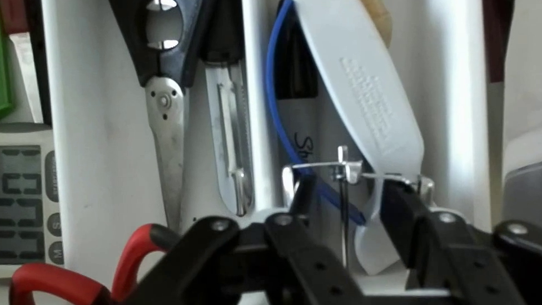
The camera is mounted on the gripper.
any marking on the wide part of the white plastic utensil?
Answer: Yes, there's raised lettering molded into it.
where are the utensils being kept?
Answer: in a white divided drawer organizer
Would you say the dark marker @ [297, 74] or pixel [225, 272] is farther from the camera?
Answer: dark marker @ [297, 74]
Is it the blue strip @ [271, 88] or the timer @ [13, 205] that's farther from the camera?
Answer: timer
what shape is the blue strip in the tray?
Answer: It's a long, thin curve, like an arc.
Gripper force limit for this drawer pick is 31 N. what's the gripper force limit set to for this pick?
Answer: 31 N
